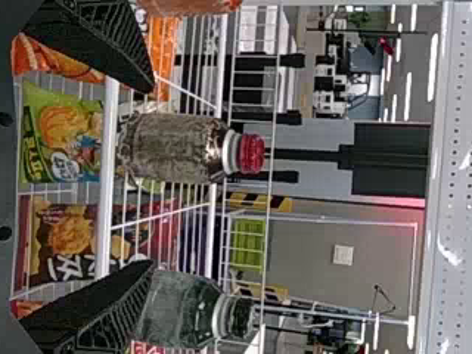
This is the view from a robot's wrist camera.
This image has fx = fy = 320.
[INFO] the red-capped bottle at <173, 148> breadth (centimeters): 6.3
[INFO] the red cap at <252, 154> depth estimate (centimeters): 29.3
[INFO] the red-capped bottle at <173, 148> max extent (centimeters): 13.6
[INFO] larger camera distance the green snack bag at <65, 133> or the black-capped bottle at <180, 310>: green snack bag
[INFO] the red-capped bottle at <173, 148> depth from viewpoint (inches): 11.2
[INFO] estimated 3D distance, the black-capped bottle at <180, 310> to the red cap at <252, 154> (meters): 0.163
